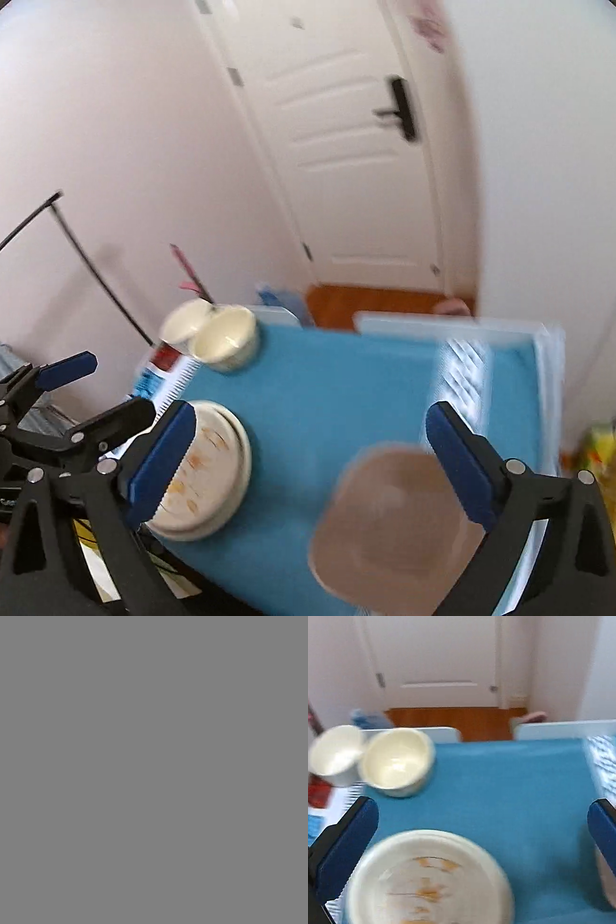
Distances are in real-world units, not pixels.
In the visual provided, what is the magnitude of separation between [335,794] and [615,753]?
21.73 inches

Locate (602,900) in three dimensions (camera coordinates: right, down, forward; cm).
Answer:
(20.1, 20.2, 28.8)

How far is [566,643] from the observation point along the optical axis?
0.632m

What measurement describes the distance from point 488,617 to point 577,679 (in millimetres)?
725

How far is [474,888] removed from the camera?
0.297 m

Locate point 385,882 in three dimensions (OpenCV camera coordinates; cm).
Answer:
(-10.7, 15.7, 30.6)

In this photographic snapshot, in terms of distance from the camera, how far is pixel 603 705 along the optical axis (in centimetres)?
56.6

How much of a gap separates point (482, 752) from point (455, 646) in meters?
0.979

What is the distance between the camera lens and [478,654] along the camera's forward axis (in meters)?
1.247

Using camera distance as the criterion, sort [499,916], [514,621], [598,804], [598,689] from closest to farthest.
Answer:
1. [598,804]
2. [499,916]
3. [598,689]
4. [514,621]

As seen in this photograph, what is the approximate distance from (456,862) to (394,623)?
124.7cm

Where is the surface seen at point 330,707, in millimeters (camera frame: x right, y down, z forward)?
(-676, -299, 1109)

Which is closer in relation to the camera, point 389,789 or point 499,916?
point 499,916

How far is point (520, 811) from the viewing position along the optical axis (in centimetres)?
39.7

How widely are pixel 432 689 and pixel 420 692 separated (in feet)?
0.289

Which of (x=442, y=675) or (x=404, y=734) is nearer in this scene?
(x=404, y=734)

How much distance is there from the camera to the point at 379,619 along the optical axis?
1.093 m

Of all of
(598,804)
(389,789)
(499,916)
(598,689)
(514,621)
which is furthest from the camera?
(514,621)

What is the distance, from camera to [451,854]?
1.039 feet

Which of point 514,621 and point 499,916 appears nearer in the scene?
point 499,916

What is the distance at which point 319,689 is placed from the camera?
3.266 ft

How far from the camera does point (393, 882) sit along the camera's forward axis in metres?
0.309

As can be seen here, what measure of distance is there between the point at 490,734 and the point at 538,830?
122.9cm
